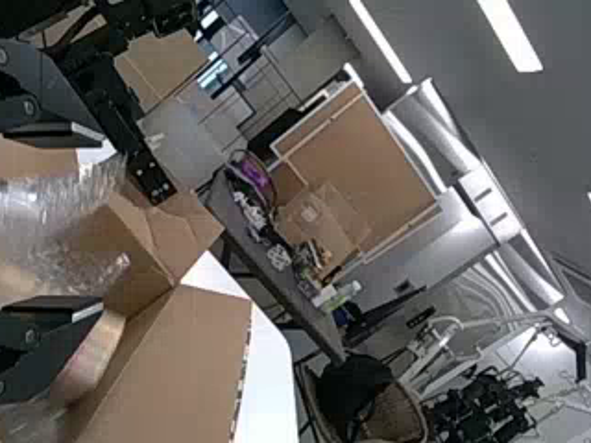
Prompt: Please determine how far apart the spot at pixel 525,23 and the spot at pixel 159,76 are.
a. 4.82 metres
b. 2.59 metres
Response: b

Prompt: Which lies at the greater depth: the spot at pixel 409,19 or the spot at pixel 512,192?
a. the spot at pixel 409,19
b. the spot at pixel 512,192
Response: b

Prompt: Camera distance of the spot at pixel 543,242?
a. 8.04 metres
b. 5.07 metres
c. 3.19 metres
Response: b

